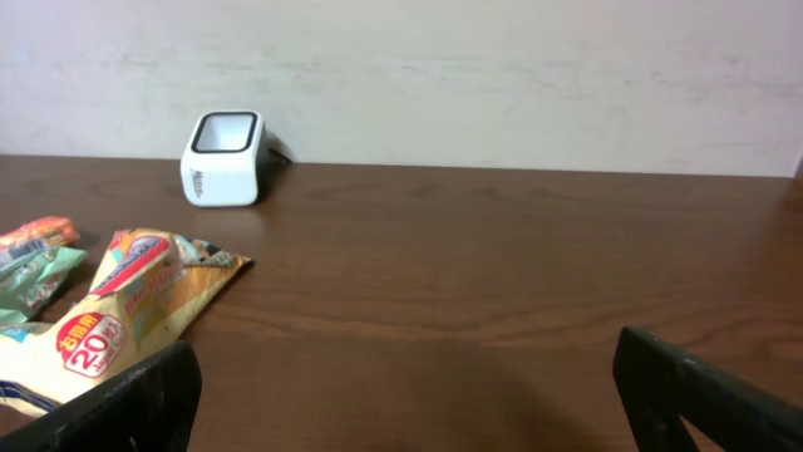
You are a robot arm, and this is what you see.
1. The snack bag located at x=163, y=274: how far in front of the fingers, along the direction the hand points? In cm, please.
19.1 cm
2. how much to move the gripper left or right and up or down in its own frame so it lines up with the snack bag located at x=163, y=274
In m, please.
left 0.179 m, down 0.091 m
